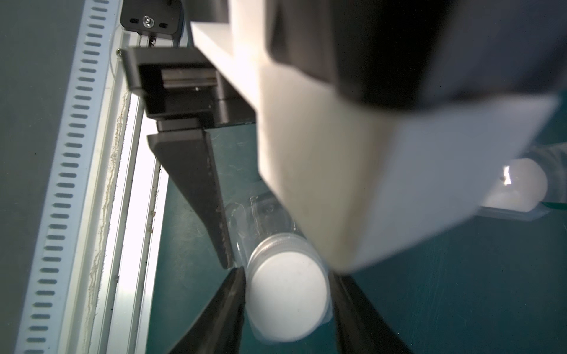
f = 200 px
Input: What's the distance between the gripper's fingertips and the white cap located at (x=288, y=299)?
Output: 9 millimeters.
